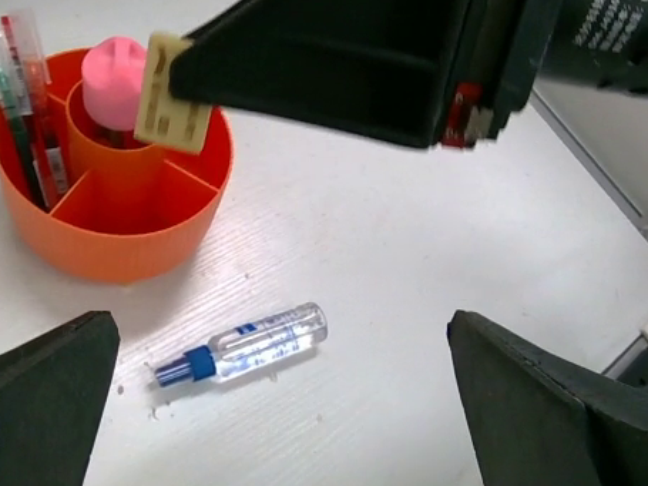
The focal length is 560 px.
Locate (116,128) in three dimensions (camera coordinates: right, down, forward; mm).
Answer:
(-118, -64, 313)

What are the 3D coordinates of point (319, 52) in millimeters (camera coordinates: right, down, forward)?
(-1, -54, 160)

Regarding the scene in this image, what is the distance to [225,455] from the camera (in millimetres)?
369

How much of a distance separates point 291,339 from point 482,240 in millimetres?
242

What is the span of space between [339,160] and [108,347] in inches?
16.07

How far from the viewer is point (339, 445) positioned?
400 millimetres

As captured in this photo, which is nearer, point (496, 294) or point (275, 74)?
point (275, 74)

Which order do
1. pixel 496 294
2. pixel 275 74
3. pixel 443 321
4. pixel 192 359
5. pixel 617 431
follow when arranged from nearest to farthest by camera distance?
pixel 617 431, pixel 275 74, pixel 192 359, pixel 443 321, pixel 496 294

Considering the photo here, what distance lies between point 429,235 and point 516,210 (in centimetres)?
12.0

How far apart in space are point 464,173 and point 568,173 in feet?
0.485

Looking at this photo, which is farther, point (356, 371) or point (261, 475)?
point (356, 371)

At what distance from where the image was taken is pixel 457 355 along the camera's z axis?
0.146m

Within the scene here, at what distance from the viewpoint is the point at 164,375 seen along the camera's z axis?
0.360 m

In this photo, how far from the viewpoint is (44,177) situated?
1.131ft

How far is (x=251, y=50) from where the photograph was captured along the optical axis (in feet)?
0.525

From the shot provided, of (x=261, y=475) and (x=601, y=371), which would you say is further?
(x=601, y=371)

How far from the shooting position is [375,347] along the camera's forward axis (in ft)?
1.472

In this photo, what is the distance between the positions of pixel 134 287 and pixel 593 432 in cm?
36.7

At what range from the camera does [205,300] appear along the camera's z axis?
0.416 meters

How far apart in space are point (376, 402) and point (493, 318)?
148mm

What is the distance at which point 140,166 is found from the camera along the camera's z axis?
333mm

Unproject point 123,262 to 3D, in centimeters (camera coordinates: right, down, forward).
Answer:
(-12.7, 1.3, 34.7)

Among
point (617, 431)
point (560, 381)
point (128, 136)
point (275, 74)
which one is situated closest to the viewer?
point (617, 431)
